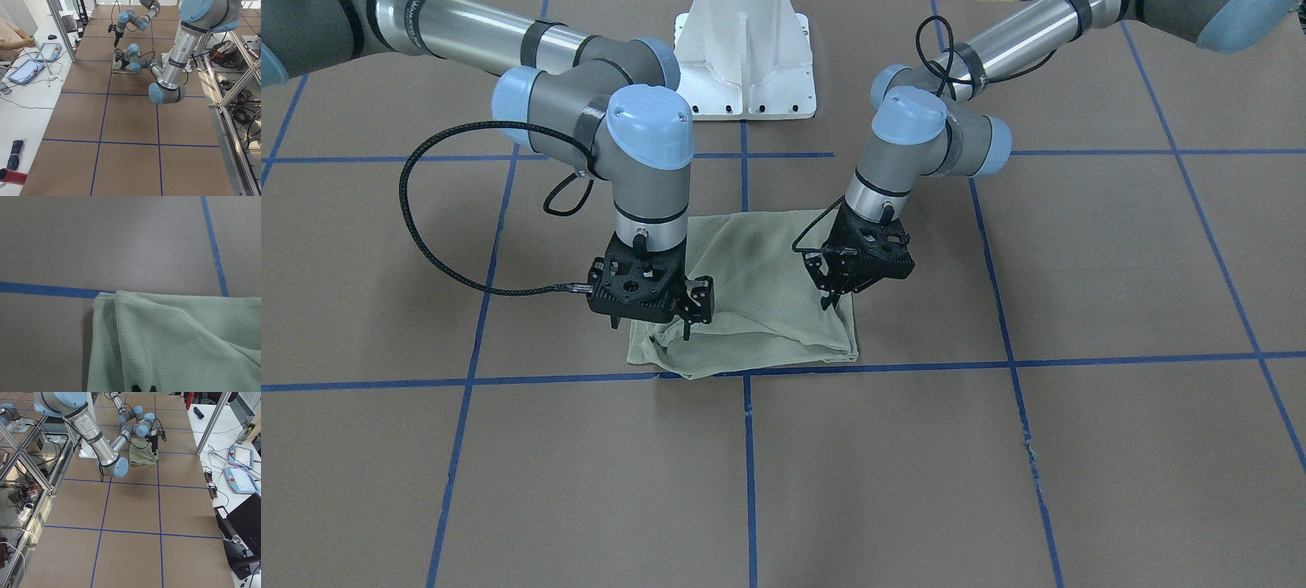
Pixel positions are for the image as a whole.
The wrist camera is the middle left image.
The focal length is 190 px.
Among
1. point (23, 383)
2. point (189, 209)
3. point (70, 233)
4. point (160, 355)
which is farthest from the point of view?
point (189, 209)

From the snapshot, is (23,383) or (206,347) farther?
(206,347)

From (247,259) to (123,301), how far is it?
0.20m

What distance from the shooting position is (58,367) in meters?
0.16

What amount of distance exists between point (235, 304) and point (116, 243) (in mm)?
157

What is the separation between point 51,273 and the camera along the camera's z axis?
0.19m

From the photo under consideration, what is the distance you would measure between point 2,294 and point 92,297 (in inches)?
3.10

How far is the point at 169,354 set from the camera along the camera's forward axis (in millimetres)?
179

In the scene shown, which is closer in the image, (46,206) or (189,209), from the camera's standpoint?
(46,206)

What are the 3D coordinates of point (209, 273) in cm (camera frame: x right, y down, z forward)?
(10.0, -2.7, 24.0)

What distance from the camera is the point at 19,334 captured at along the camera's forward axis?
16.1cm

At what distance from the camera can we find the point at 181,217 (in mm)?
262

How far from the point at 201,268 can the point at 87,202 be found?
16.2cm

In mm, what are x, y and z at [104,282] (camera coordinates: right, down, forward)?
(-27, -13, 198)

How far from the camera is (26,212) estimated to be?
0.667 ft

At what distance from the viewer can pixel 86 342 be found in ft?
0.57

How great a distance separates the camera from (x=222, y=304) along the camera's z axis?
0.715ft
